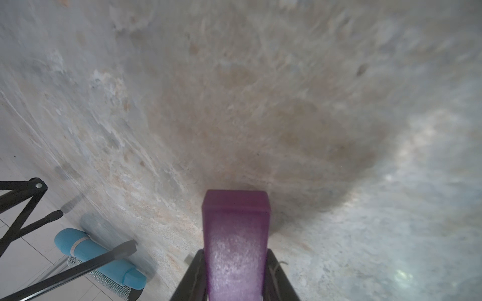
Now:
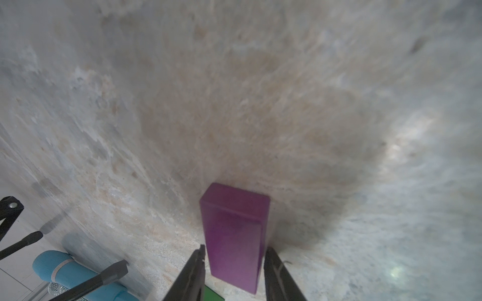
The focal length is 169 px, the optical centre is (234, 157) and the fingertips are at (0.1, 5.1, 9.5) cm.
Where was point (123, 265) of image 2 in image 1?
[132, 245]
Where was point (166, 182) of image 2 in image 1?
[168, 171]
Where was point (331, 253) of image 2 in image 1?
[307, 240]
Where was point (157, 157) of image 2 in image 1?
[161, 149]
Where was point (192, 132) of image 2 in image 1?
[190, 129]
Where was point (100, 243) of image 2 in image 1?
[112, 224]
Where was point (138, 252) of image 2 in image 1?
[145, 233]
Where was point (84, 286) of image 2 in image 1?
[97, 261]
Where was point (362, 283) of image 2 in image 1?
[333, 268]
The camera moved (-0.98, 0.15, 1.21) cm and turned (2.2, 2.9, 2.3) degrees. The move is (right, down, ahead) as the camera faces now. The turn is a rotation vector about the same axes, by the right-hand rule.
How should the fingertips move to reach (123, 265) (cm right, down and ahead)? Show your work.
In image 1: (132, 245)
Lens distortion: small
Without the rotation = (132, 245) rotated by (-2.2, -2.9, -2.3) degrees = (122, 261)
Disparity in y = 261 - 265 = -4 px, too small to triangulate
Estimated depth ≈ 20.7 cm
Right of the camera ≈ -13.6 cm
Down from the camera ≈ 12.3 cm
From the fingertips = (right, down, depth) - fingertips = (-13.6, 12.3, 20.7) - (0.1, 5.1, 9.5) = (-13.7, 7.2, 11.2) cm
Between the fingers? no
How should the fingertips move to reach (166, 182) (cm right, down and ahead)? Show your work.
In image 1: (168, 171)
Lens distortion: small
Without the rotation = (168, 171) rotated by (-2.2, -2.9, -2.3) degrees = (158, 181)
Disparity in x = 158 - 166 = -8 px, too small to triangulate
Estimated depth ≈ 10.3 cm
Right of the camera = (x - centre x) * depth / focal length = (166 - 234) * 10.3 / 169 = -4.1 cm
Down from the camera = (y - centre y) * depth / focal length = (182 - 157) * 10.3 / 169 = 1.5 cm
From the fingertips = (right, down, depth) - fingertips = (-4.1, 1.5, 10.3) - (0.1, 5.1, 9.5) = (-4.2, -3.6, 0.8) cm
Between the fingers? no
